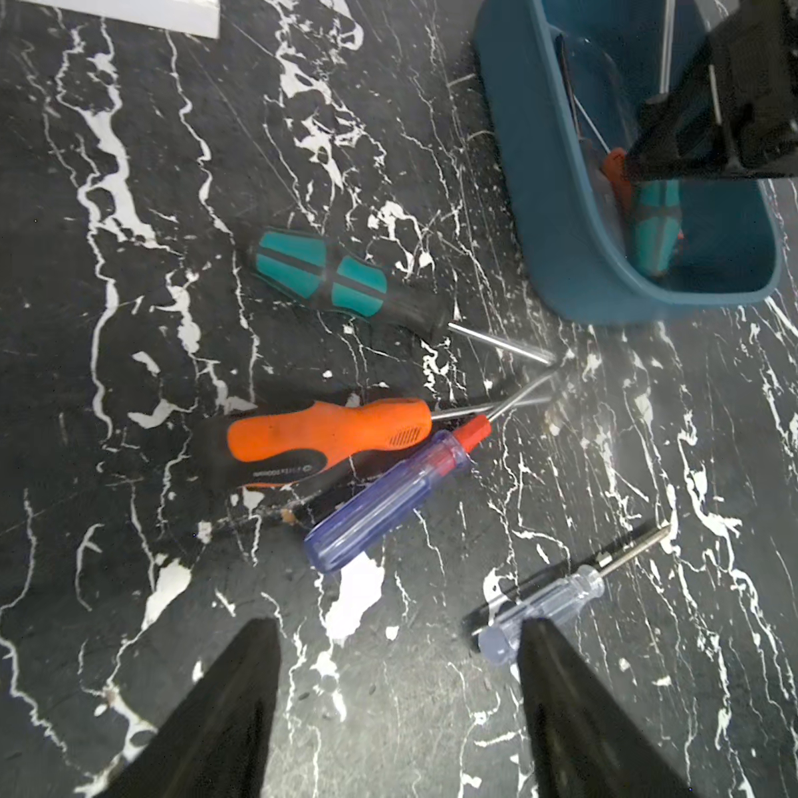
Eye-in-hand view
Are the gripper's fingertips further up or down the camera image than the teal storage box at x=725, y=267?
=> down
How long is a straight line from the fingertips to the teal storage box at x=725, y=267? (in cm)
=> 32.4 cm
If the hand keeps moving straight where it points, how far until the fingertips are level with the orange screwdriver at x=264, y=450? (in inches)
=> 2.9 in
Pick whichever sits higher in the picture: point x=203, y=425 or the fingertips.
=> point x=203, y=425
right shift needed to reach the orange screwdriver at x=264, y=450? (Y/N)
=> N
